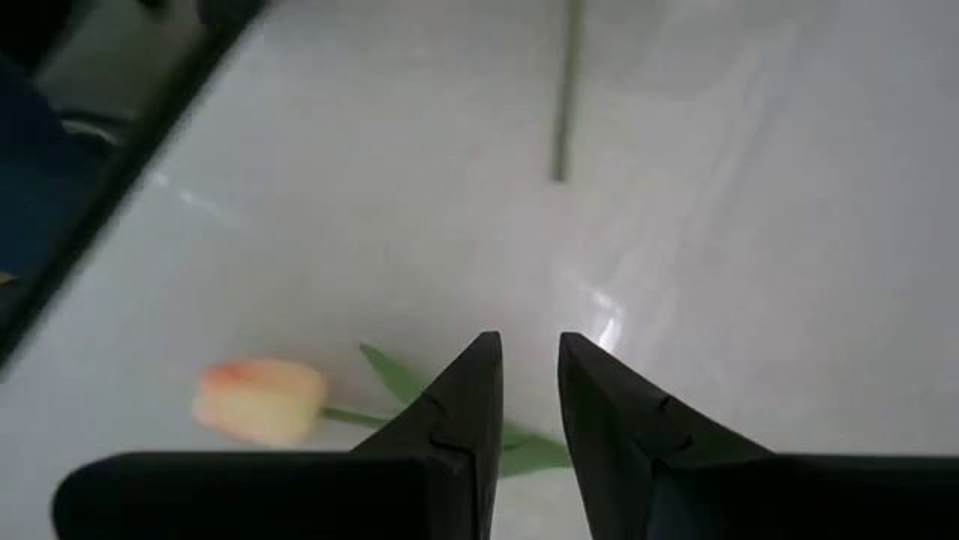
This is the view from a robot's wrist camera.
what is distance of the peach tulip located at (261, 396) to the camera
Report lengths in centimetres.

Estimated at 18.0 cm.

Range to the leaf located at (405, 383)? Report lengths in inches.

Looks like 8.4 in.

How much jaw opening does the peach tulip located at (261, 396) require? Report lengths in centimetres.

About 4.4 cm across.

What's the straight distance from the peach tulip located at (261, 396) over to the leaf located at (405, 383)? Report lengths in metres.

roughly 0.058 m

